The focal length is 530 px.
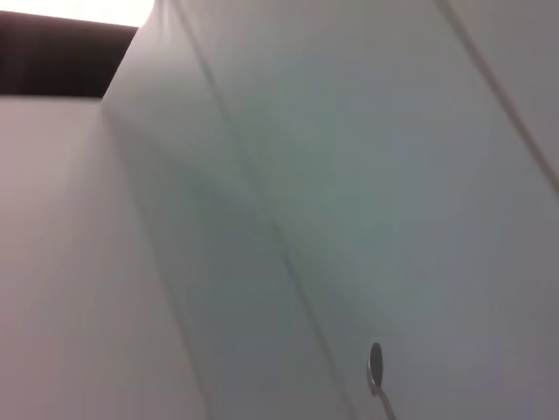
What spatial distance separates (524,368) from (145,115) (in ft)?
2.88

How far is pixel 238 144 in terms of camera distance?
2.880 ft

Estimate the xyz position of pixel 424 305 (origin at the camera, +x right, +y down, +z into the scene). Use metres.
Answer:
(0.162, 0.110, 0.620)

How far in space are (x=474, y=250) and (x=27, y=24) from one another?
197.4cm

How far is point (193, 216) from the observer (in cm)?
102.3

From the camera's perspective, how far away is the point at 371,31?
2.106ft

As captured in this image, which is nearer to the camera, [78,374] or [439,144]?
[439,144]

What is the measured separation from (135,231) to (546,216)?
86.2cm

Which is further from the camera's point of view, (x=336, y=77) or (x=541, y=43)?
(x=336, y=77)

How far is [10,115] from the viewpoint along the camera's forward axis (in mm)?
1148

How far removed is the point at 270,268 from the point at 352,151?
25.7 cm

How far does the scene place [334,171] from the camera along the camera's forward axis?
0.71 m

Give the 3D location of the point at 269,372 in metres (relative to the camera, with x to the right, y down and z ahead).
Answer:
(-0.026, 0.265, 0.872)

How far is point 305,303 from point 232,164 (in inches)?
10.60

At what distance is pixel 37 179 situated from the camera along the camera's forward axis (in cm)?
110.3

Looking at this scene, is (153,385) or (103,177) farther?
(103,177)

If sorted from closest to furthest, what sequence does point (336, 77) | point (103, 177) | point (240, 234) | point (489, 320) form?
point (489, 320) < point (336, 77) < point (240, 234) < point (103, 177)

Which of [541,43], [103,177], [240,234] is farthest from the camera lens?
[103,177]

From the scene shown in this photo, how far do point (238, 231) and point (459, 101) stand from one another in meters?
0.46

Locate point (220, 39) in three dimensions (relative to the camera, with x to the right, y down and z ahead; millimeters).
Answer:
(-107, -283, 879)

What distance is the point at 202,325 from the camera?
1035 millimetres

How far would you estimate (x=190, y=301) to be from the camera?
1.06m

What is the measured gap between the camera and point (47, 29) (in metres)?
2.03
